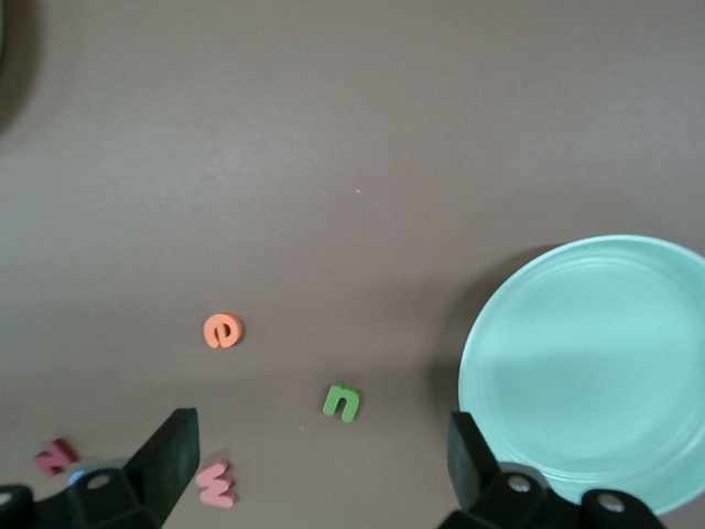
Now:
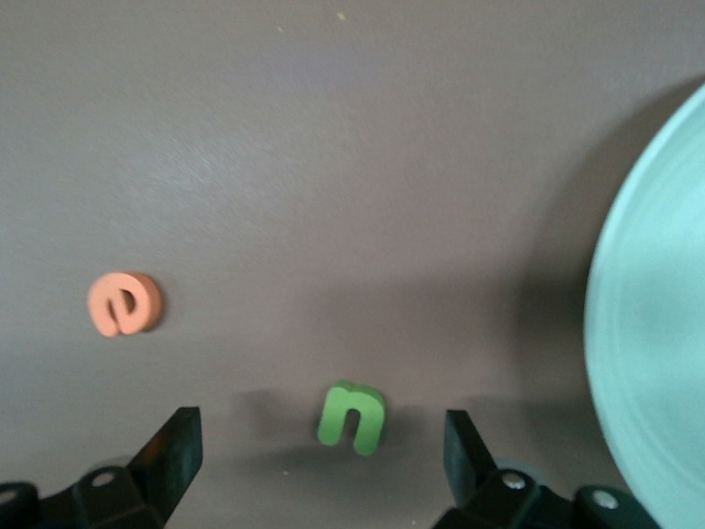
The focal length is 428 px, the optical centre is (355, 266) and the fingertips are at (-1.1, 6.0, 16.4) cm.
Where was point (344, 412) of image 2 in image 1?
[338, 399]
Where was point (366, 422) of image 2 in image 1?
[349, 405]
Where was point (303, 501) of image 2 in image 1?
[310, 444]
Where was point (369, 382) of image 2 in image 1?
[353, 384]
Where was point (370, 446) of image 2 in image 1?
[350, 418]
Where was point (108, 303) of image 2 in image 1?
[215, 330]
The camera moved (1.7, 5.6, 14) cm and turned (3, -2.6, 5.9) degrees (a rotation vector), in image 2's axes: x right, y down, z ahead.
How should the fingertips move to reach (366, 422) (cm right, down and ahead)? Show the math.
Match in image 1: (349, 405)
Lens distortion: small, but the point shifts too little to triangulate reliably
Depth ≈ 16.4 cm
Right of the camera = (x - centre x) × depth / focal length = (366 - 355) × 16.4 / 428 = 0.4 cm
Down from the camera = (y - centre y) × depth / focal length = (422 - 266) × 16.4 / 428 = 6.0 cm
Offset = (right, down, depth) - fingertips = (0.4, 6.0, 16.4) - (-1.1, 6.0, 16.4) = (1.5, 0.0, 0.0) cm
Between the fingers? yes
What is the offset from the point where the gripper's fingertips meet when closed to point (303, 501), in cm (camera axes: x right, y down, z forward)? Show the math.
Match in image 1: (310, 444)
Lens distortion: small
With the camera's turn undone = (310, 444) rotated by (-3, 2.6, -5.9) degrees = (349, 473)
Disparity in x = 349 - 303 = 46 px
Pixels from centre = 349 - 355 = -6 px
Depth = (focal length × move right - pixels from centre × move ahead) / disparity = (428 × 1.7 - (-6) × 14) / 46 = (727.6 - (-84)) / 46 = 811.6 / 46 = 17.6 cm
Right of the camera ≈ -2.2 cm
Down from the camera ≈ 9.8 cm
Offset = (right, down, depth) - fingertips = (-2.2, 9.8, 17.6) - (-1.1, 6.0, 16.4) = (-1.1, 3.8, 1.2) cm
Between the fingers? no
